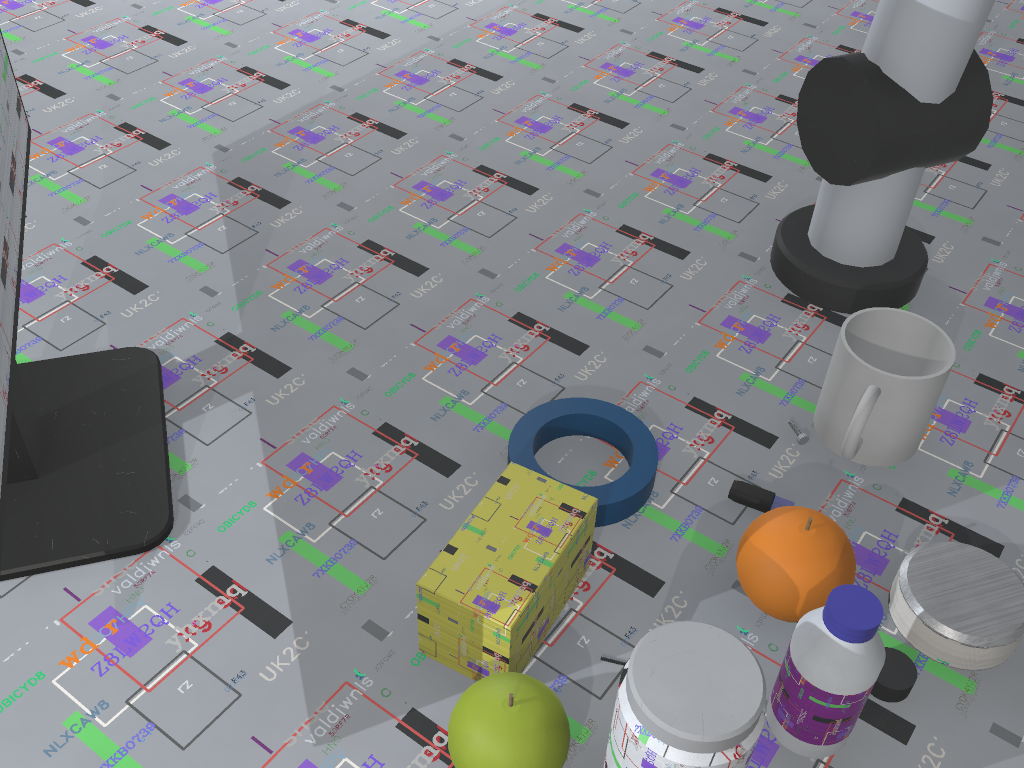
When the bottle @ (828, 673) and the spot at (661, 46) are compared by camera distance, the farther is the spot at (661, 46).
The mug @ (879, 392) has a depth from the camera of 77.0 cm.
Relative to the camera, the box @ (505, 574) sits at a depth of 64.2 cm.
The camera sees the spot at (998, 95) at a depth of 129.5 cm.
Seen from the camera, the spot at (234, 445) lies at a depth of 81.6 cm.
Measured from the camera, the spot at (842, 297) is 94.9 cm away.
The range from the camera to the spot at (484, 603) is 62.6 cm.
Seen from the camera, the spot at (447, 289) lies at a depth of 97.0 cm.
